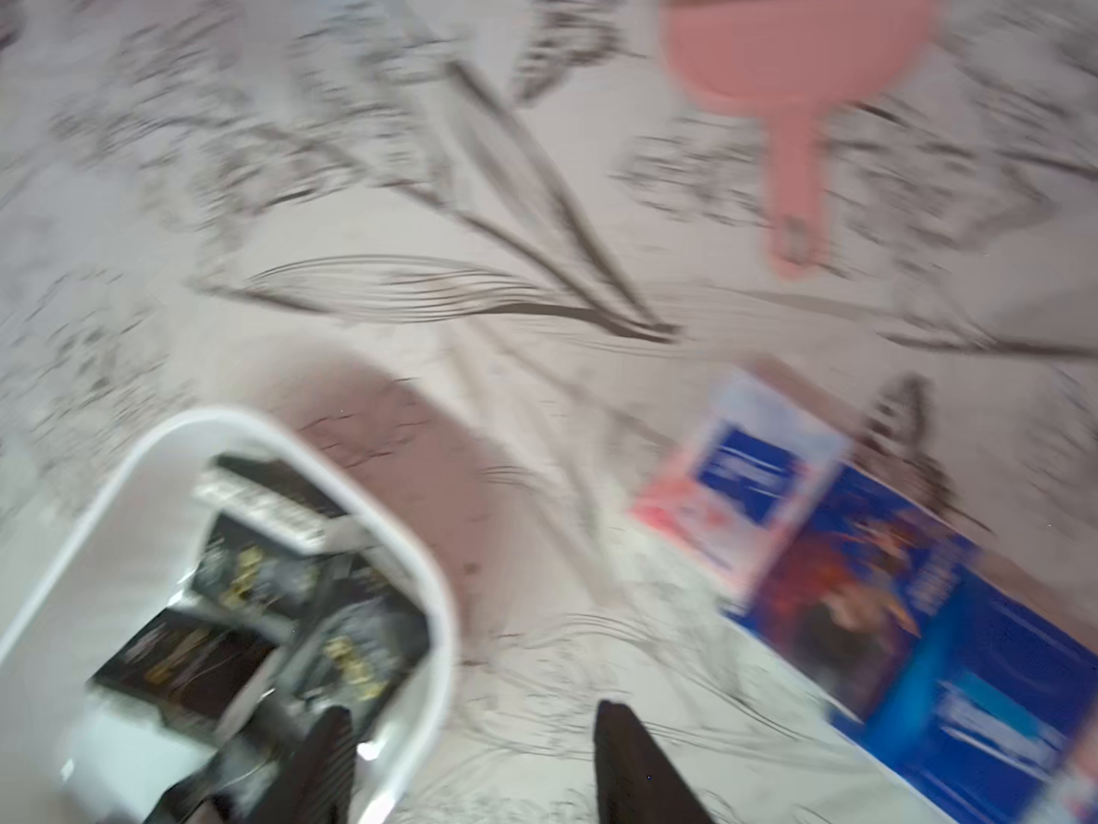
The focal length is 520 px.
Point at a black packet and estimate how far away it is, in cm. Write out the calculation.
Location: (189, 666)
Edge pixels: (133, 637), (251, 700)
Apparent span = sqrt((251 - 133)^2 + (700 - 637)^2) = 134 px
True span: about 6.2 cm
Distance = focal length * true span / apparent span = 520 * 6.2 / 134 = 24.1 cm
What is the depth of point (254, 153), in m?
0.309
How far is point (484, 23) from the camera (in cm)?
29.4
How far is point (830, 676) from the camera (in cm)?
18.8
